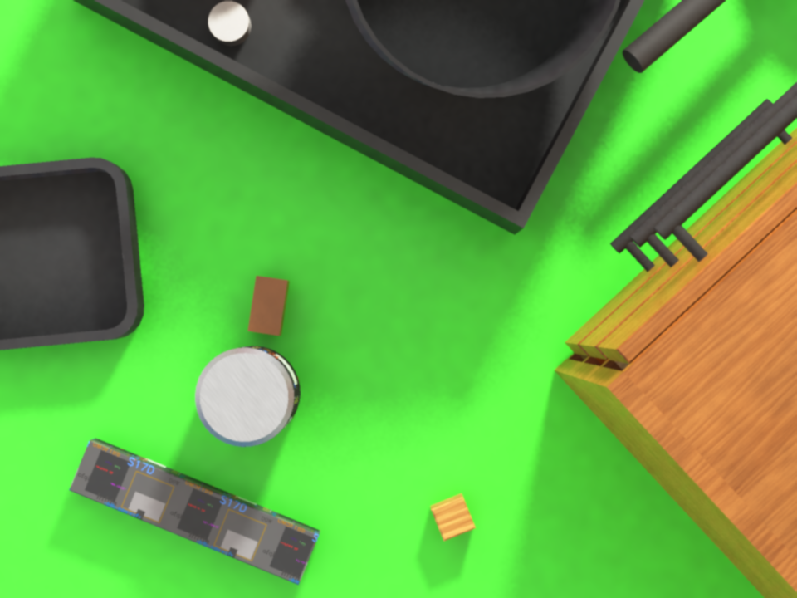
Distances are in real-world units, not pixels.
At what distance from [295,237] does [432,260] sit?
11.0 centimetres

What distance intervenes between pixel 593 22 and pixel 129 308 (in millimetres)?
421

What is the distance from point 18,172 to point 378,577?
1.401 ft

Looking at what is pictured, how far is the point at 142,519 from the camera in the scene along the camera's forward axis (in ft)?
5.329

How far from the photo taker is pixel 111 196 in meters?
1.660

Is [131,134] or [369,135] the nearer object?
[369,135]

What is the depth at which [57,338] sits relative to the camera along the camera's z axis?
1.618 metres

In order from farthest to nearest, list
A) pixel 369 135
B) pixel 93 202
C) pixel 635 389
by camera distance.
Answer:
pixel 93 202 > pixel 369 135 > pixel 635 389

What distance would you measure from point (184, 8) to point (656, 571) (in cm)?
58.6

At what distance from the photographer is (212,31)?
163.3 cm

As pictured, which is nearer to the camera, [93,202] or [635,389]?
[635,389]

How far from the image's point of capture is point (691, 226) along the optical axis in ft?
5.367

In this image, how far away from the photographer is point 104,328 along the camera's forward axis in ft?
5.443

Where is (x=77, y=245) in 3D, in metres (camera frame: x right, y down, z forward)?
(-0.256, -0.043, 1.660)

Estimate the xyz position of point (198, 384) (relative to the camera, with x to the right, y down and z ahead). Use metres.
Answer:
(-0.149, 0.064, 1.554)

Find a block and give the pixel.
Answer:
(452, 517)

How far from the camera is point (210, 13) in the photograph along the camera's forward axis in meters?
1.634

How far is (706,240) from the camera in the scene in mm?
1413
